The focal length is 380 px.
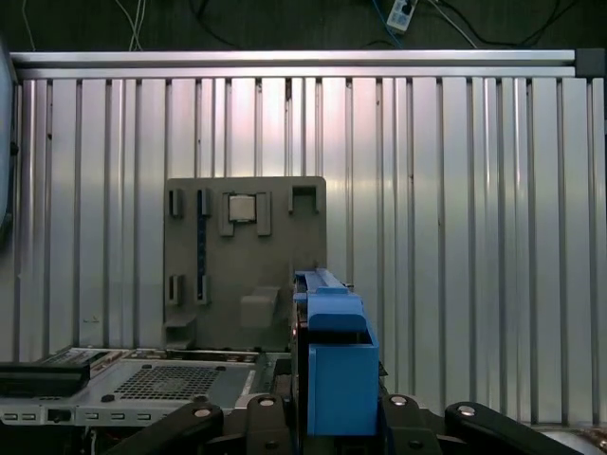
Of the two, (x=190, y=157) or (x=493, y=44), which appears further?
(x=493, y=44)

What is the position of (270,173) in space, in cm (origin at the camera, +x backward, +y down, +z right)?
(-49.4, -7.6, -4.0)

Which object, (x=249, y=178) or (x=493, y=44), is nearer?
(x=249, y=178)

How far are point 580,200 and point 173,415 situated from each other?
56.7cm

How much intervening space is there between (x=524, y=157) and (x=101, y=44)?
147.7cm

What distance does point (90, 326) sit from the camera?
0.489m

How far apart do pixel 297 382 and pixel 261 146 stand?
413mm

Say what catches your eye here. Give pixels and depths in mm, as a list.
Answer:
- blue carrier [334, 364]: 112 mm

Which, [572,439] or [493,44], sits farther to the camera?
[493,44]

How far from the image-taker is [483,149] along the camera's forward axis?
49.5cm

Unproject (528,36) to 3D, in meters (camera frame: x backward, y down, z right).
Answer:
(-1.362, -0.716, 0.833)

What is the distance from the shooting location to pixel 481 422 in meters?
0.104

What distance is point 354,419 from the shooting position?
111mm

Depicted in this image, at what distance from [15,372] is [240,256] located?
0.831 feet

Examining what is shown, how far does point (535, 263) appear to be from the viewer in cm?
48.9

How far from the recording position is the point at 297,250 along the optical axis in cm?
48.3

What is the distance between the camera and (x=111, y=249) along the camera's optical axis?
1.616 feet

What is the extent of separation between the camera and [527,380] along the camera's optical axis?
0.484 meters
